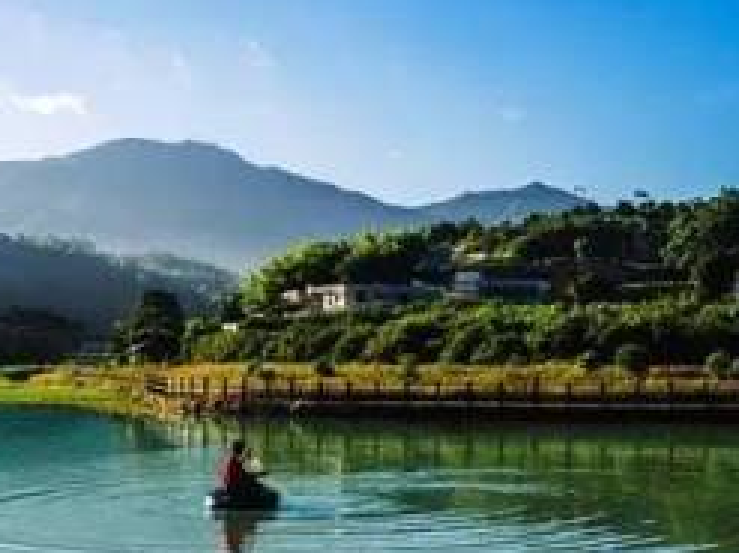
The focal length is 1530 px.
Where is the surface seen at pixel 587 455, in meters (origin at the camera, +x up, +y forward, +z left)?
(-4.91, 41.34, -5.94)

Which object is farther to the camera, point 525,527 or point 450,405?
point 450,405

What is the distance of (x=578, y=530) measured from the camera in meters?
25.2

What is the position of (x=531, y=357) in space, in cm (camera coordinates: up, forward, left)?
(-367, 6909, -731)

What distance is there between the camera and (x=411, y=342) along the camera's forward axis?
75.3 meters

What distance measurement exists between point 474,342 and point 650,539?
48611 millimetres

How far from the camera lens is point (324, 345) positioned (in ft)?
259

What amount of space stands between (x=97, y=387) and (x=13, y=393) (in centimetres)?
508

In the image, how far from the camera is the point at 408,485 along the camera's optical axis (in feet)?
110

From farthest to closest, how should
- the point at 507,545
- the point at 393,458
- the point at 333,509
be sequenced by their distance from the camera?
the point at 393,458, the point at 333,509, the point at 507,545

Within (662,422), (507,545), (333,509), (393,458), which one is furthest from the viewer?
(662,422)

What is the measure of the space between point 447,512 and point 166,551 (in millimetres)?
6155

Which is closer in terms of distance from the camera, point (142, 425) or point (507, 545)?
point (507, 545)

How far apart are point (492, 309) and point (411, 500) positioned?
49.6 meters

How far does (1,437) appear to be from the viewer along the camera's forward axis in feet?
170

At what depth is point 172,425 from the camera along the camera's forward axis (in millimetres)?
58235

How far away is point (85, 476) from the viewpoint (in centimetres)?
3642

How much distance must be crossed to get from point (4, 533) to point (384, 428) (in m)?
27.7

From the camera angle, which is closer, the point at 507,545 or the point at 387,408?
the point at 507,545

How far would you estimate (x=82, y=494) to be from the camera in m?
32.4

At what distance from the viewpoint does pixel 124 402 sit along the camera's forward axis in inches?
2805

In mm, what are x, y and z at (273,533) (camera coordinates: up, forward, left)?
(-4249, 25595, 1553)

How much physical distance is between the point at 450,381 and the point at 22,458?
22.3m
